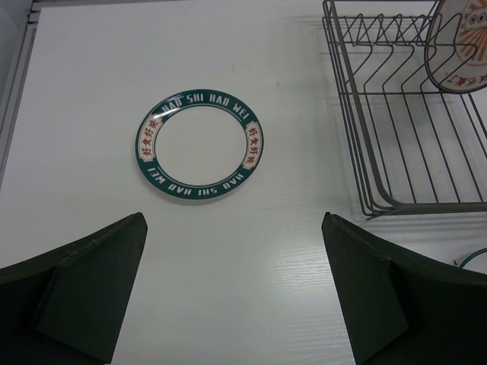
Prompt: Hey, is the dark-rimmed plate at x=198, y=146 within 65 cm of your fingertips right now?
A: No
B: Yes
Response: B

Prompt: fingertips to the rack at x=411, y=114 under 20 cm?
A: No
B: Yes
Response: A

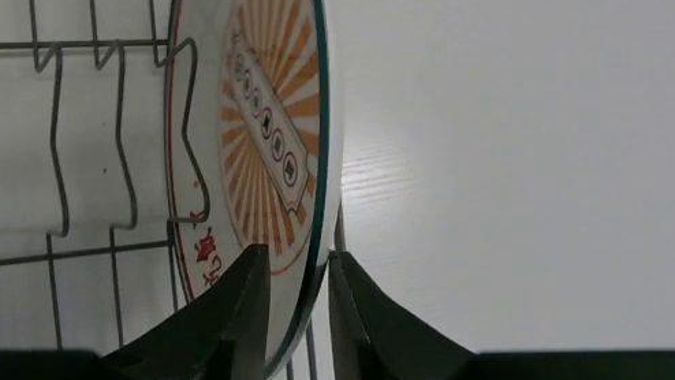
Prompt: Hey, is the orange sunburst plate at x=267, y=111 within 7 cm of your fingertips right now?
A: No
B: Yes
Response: B

